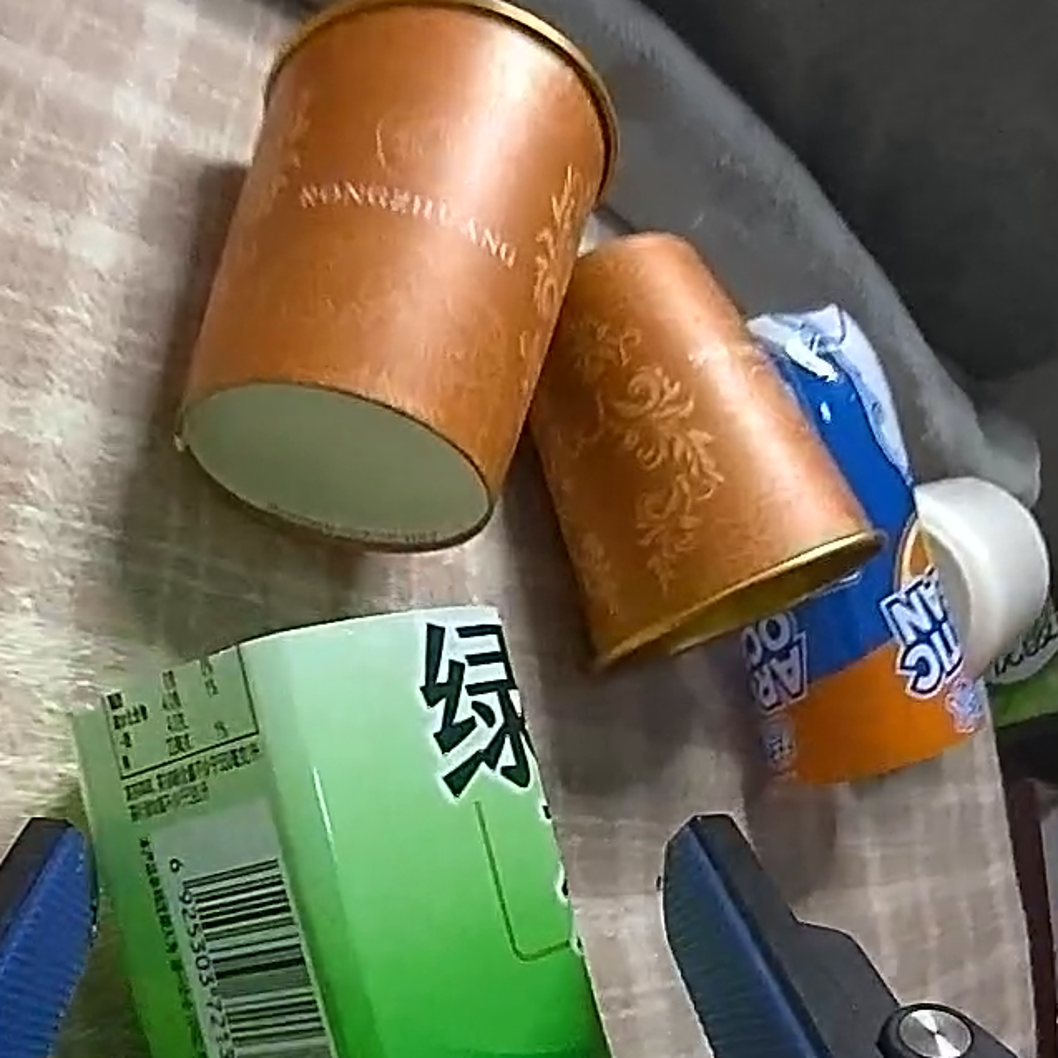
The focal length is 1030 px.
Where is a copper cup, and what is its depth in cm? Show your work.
Location: (437, 140)
Edges: (233, 216), (561, 308)
Size in pixels = sqrt((561 - 233)^2 + (308 - 216)^2) = 341 px
True size: about 5.5 cm
Depth = focal length * true size / size in pixels = 1030 * 5.5 / 341 = 16.6 cm
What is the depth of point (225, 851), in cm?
10.8
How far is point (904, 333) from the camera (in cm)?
35.6
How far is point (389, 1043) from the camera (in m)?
0.098
